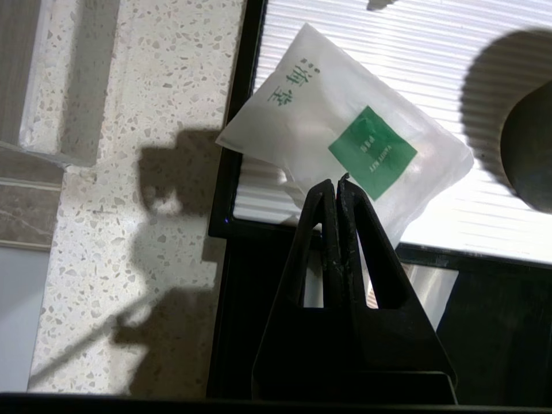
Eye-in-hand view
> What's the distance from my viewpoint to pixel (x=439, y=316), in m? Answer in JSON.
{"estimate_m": 0.212}
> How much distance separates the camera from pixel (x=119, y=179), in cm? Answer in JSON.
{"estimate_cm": 22.9}
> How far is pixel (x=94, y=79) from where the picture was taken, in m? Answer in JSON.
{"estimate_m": 0.220}
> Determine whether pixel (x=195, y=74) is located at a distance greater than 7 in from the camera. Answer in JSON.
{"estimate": true}
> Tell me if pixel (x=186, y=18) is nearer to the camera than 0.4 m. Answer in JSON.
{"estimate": true}
